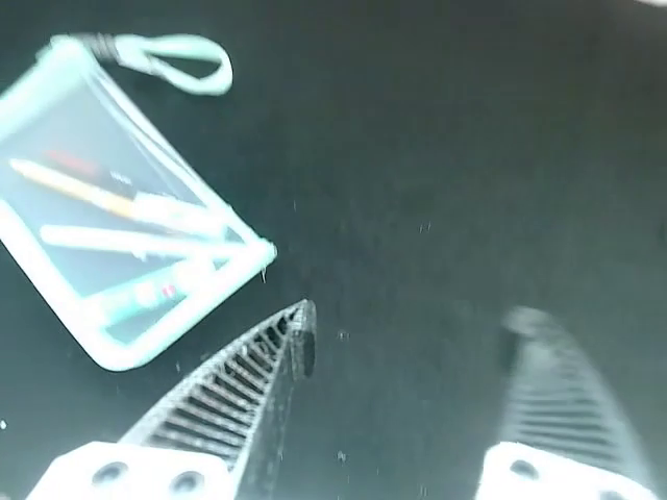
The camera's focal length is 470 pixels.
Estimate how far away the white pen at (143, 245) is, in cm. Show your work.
Actual size ≈ 13.8 cm
Opposite edges: (40, 233), (233, 256)
Size in pixels = √((233 - 40)² + (256 - 233)²) = 194 px
Depth = focal length · actual size / size in pixels = 470 · 13.8 / 194 = 33.4 cm
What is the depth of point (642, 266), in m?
0.346
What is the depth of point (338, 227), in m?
0.344
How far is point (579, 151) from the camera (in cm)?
36.8
